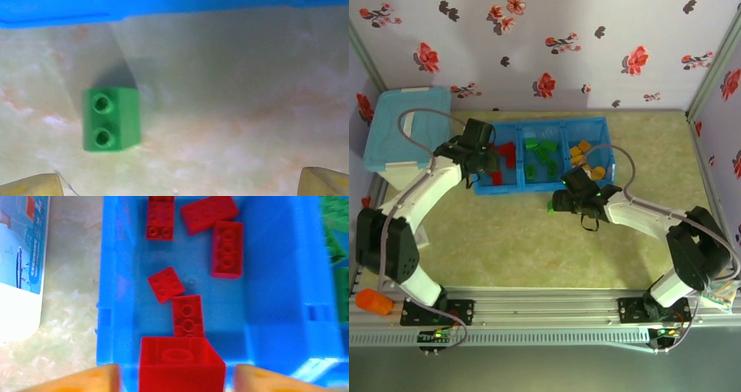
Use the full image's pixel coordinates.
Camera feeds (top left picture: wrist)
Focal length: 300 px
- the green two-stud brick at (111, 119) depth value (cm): 14.4
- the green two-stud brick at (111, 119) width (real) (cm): 3.0
